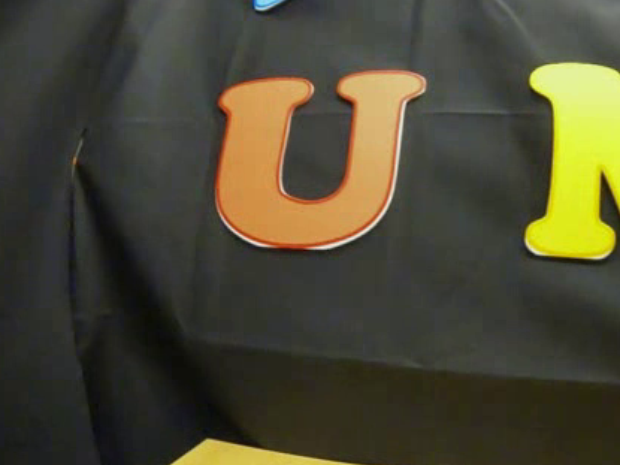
Along the camera's viewing axis, point x=335, y=438 is fifty-seven centimetres out.
From where the picture was taken, point x=395, y=344 is about fifty-five centimetres away.
Out of point x=215, y=54 and point x=480, y=298, closest to the camera is point x=480, y=298.
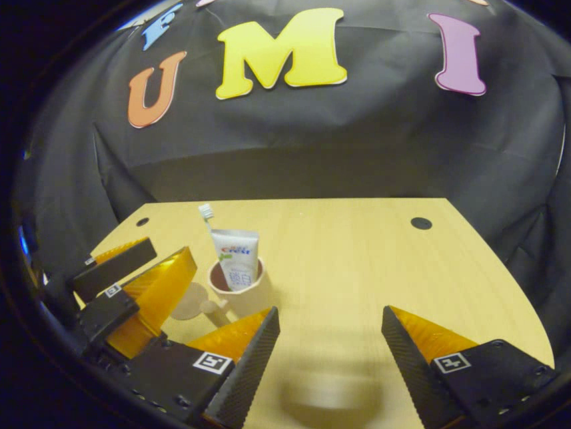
Along the camera's viewing axis, point x=432, y=69 is thirty centimetres out.
From where the picture was taken, point x=223, y=138 is about fifty-five centimetres away.
Out of point x=434, y=249 and point x=196, y=200, closest to the camera is point x=434, y=249.
